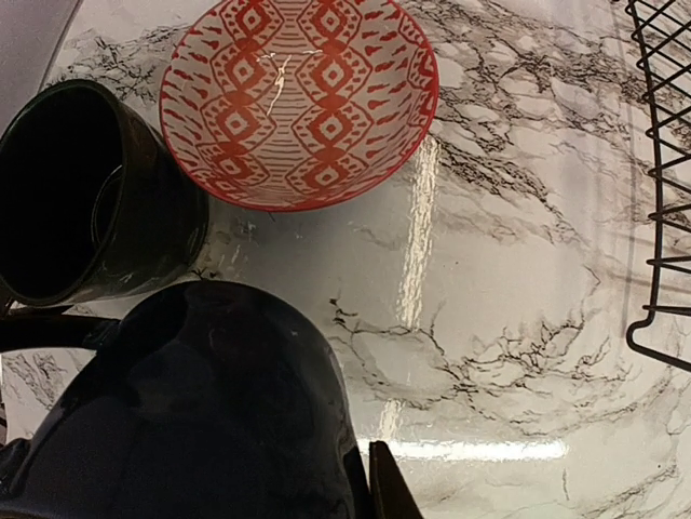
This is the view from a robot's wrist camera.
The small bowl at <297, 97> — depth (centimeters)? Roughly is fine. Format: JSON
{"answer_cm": 18}
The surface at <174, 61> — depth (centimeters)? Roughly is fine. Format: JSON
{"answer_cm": 13}
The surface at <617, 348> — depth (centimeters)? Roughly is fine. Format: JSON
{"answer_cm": 18}
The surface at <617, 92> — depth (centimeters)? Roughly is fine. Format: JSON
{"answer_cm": 19}
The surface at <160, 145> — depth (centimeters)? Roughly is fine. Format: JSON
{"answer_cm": 13}
